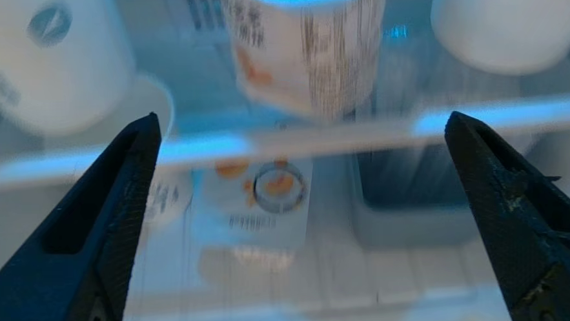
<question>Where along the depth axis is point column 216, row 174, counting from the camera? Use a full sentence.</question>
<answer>The depth of point column 216, row 174 is 24.3 centimetres.</answer>
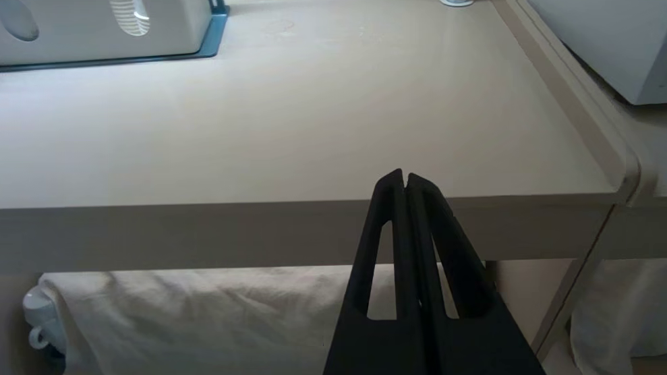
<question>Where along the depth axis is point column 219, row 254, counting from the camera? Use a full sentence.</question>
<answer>The depth of point column 219, row 254 is 44.4 centimetres.</answer>
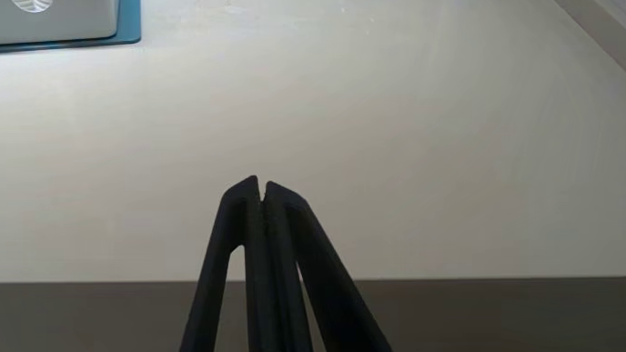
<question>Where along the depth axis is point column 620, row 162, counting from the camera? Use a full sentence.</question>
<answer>The depth of point column 620, row 162 is 46.7 centimetres.</answer>
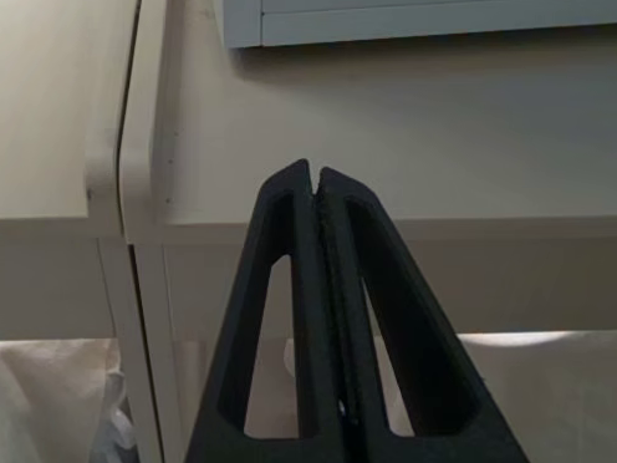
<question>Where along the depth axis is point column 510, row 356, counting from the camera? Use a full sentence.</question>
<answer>The depth of point column 510, row 356 is 67.6 centimetres.</answer>
